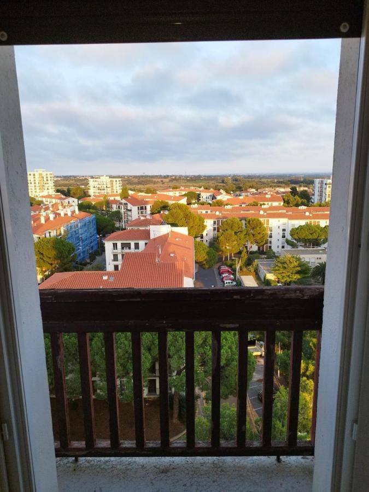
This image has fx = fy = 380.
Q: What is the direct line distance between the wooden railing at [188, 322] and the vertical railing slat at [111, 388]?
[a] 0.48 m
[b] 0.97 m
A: [a]
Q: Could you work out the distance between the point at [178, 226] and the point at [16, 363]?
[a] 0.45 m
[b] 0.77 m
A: [b]
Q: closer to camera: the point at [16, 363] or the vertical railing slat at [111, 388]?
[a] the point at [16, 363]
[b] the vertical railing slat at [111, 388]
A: [a]
